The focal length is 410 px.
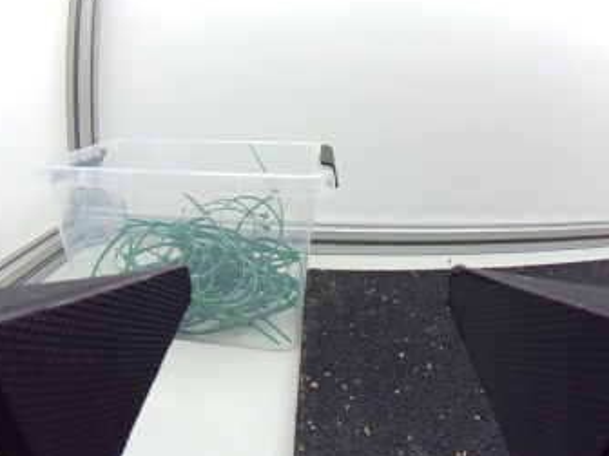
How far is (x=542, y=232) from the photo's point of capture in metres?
0.598

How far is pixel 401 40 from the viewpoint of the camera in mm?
548

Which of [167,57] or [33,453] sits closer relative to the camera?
[33,453]

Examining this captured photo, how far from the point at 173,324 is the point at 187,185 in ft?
0.714

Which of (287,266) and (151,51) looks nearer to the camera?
(287,266)

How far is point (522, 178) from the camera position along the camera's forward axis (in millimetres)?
612

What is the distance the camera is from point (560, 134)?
58.3 cm

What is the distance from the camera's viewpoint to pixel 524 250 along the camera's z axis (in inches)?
23.67

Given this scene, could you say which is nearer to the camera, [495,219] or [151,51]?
[151,51]

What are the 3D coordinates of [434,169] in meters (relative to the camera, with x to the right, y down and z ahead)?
(0.202, -0.088, 0.613)

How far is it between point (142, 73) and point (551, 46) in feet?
2.190

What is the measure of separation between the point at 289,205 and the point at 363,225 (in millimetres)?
331

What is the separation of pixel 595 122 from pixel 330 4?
0.500 meters

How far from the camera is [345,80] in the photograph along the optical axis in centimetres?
57.2

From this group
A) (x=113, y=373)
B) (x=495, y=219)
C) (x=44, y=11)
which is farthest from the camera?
(x=495, y=219)

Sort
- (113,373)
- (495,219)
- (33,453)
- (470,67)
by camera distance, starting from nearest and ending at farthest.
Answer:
(33,453) → (113,373) → (470,67) → (495,219)

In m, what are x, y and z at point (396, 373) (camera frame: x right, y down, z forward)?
(0.077, 0.127, 0.333)

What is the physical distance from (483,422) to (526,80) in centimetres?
52.6

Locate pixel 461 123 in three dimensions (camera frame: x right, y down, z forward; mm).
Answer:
(242, -156, 587)

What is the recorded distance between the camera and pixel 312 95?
0.582 metres

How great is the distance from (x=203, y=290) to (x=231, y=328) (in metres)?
0.048

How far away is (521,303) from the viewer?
7.6cm

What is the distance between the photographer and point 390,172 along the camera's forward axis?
61.7 cm
